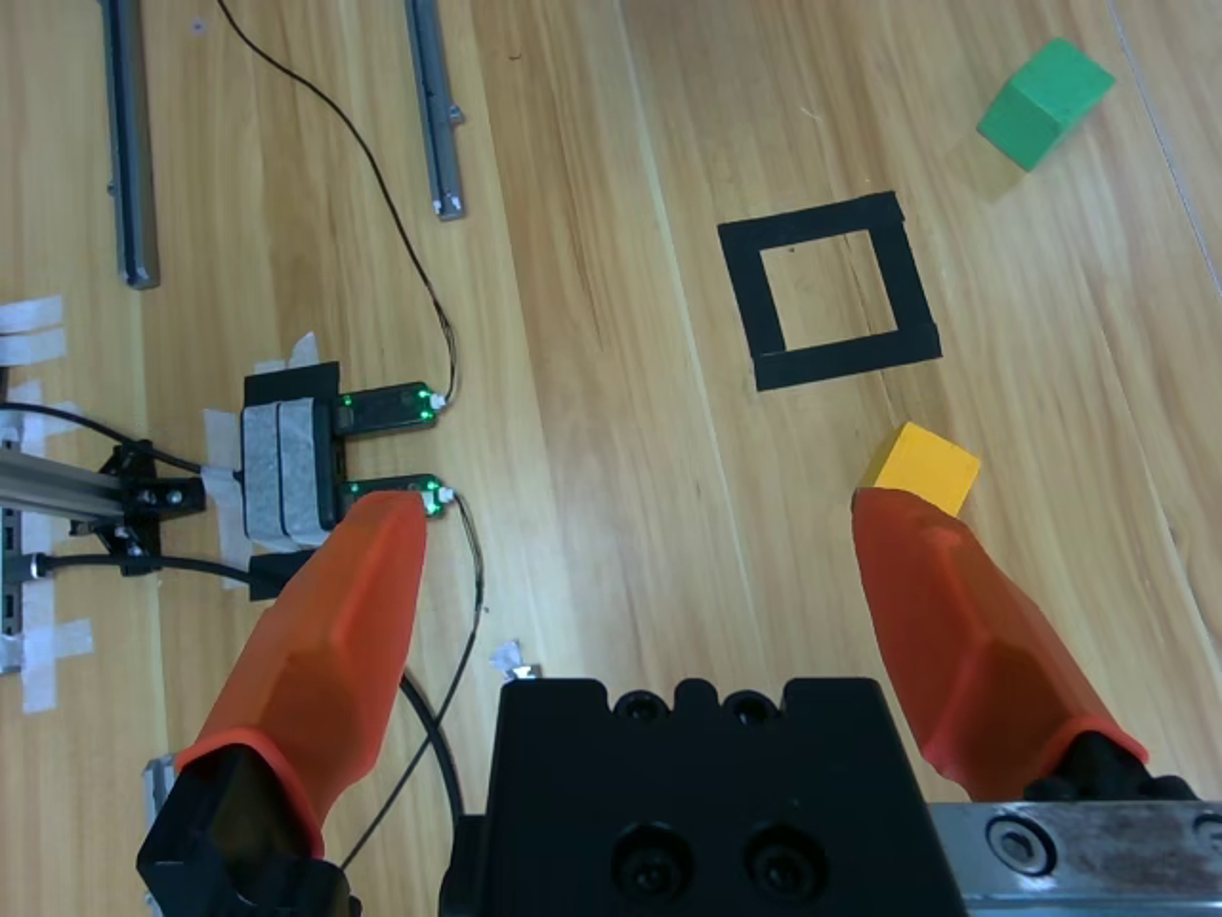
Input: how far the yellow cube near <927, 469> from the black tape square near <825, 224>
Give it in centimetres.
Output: 15.7cm
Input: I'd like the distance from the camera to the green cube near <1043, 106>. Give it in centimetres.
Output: 38.5cm
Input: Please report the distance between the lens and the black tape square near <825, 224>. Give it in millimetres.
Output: 423mm
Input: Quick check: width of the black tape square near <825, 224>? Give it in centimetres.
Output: 10.1cm
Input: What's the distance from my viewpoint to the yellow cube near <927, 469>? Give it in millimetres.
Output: 355mm
